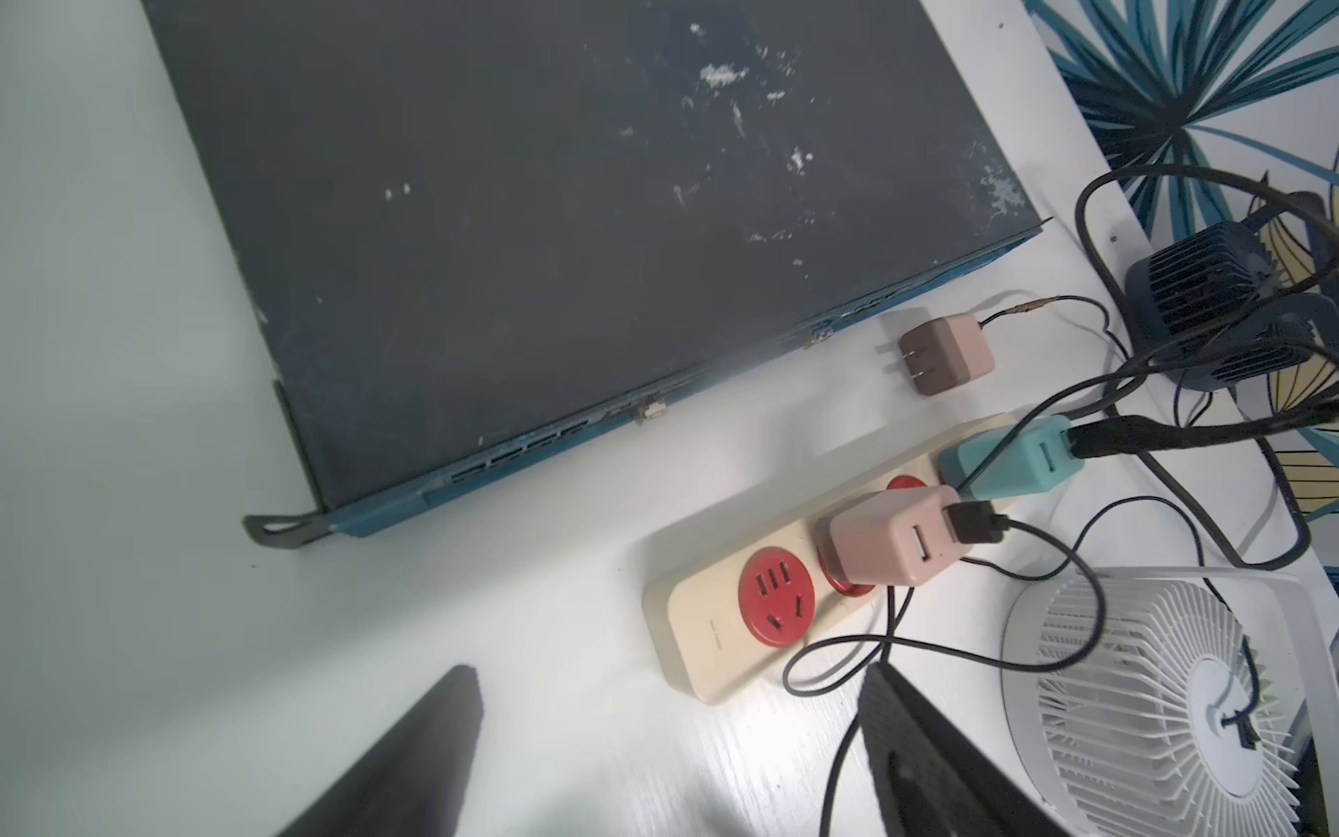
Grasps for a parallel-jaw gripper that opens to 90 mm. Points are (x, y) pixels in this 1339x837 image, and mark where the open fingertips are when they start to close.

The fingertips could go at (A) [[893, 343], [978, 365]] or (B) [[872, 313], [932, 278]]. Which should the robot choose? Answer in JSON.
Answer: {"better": "A", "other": "misses"}

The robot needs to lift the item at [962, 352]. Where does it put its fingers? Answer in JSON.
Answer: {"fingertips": [[935, 310], [956, 408]]}

